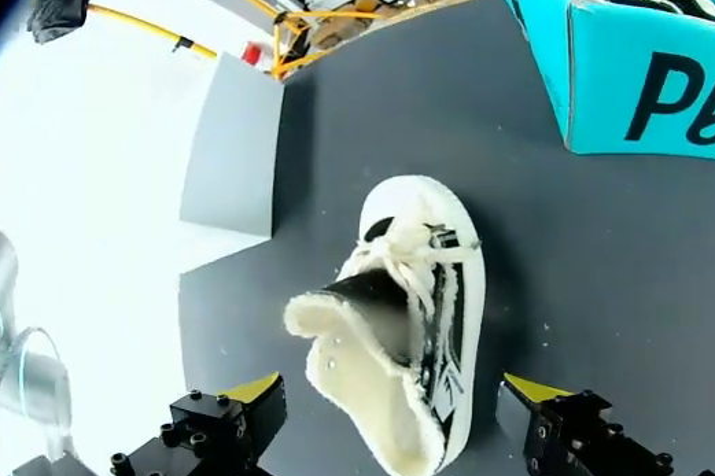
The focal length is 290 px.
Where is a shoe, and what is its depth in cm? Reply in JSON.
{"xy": [394, 329], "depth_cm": 15.2}
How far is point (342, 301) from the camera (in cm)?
13.9
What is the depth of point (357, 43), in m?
0.327
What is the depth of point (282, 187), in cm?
37.1
